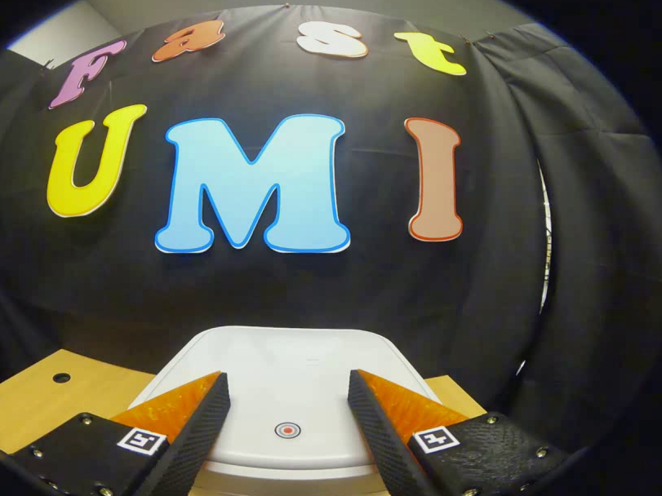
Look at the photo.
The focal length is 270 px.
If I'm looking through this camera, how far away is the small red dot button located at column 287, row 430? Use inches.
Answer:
4.3
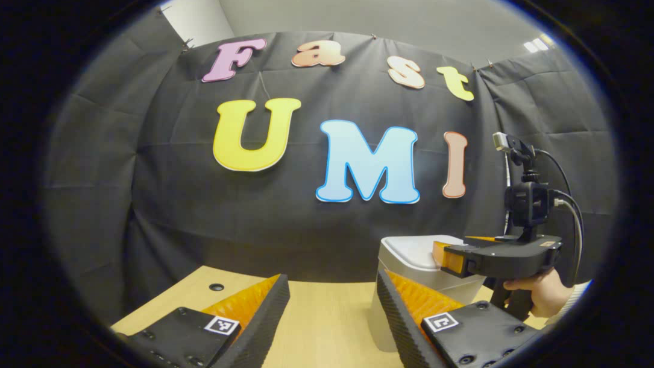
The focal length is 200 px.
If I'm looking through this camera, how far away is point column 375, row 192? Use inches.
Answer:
27.2
